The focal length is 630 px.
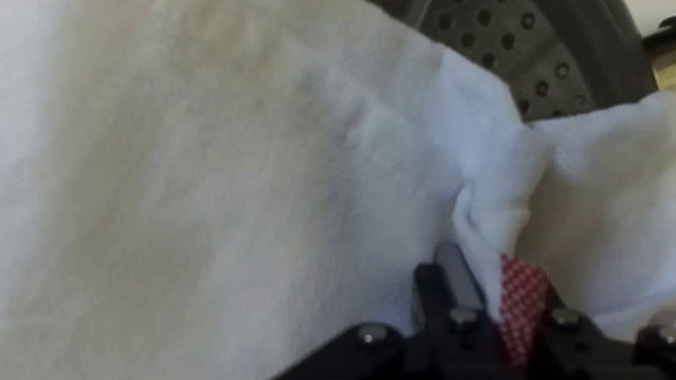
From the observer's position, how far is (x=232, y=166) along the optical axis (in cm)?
17.6

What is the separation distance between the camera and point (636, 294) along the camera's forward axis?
0.563 feet

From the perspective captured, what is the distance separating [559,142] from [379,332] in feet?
0.268

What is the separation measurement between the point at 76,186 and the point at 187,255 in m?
0.033

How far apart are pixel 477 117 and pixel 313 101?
4.6cm

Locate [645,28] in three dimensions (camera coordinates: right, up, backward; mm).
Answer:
(136, 72, -281)

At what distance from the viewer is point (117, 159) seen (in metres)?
0.170

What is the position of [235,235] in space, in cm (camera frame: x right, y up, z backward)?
(-2.8, -1.3, -17.4)

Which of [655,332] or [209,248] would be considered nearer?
[655,332]

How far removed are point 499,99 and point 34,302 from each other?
132 millimetres

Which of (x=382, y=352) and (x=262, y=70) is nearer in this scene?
(x=382, y=352)

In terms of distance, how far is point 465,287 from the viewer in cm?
14.4

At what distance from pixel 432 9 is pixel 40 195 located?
0.400 feet

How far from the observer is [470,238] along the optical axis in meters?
0.155

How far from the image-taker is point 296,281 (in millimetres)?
172

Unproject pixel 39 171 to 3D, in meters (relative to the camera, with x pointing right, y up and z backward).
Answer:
(-0.076, 0.005, -0.164)

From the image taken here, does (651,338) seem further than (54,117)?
No

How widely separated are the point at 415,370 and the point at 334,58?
3.76 inches

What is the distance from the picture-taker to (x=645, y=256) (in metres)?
0.171

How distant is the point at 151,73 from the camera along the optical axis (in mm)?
173

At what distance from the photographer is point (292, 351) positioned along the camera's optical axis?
0.560 feet
